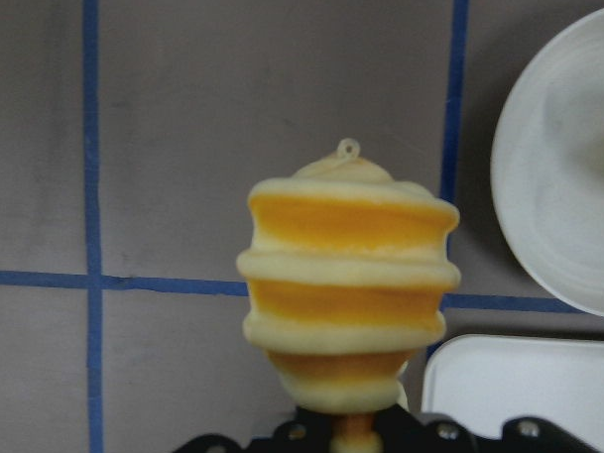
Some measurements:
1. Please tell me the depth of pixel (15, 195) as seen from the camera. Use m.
approximately 0.309 m
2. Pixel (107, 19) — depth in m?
approximately 0.295 m
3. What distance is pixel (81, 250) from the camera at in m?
approximately 0.314 m
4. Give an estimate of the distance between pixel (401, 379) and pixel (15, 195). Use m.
approximately 0.294 m
